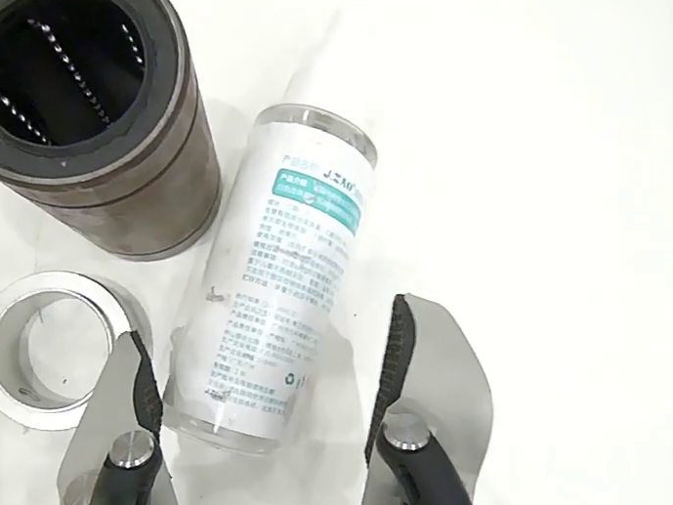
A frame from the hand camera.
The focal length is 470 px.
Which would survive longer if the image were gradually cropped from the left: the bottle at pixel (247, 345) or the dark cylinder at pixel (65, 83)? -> The bottle.
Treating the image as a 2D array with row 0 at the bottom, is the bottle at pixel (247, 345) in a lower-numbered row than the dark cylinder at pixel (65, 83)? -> Yes.
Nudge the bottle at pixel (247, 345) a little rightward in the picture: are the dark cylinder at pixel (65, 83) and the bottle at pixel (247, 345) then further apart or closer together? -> Further apart.
